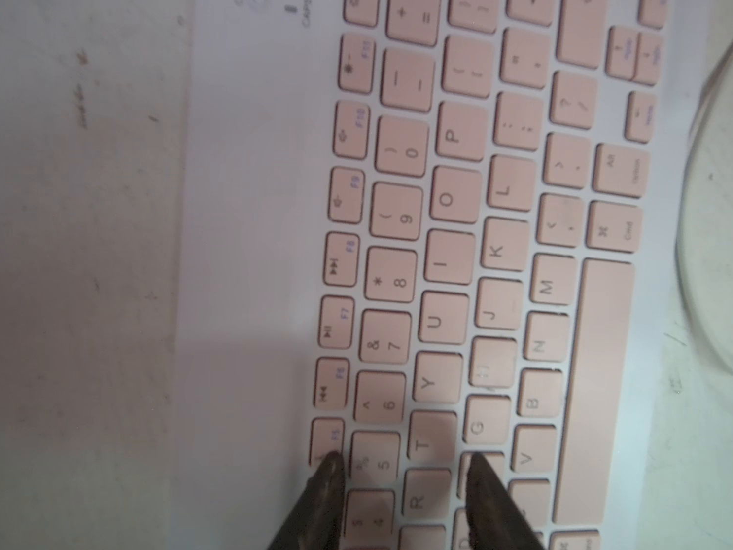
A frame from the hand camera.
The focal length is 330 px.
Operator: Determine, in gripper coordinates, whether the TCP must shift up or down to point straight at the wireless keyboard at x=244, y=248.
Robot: up
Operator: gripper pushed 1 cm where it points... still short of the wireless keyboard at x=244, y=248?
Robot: yes
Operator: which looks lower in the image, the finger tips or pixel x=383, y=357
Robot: the finger tips
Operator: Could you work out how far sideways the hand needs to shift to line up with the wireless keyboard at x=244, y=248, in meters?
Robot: left by 0.042
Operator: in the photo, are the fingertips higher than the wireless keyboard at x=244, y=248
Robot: no
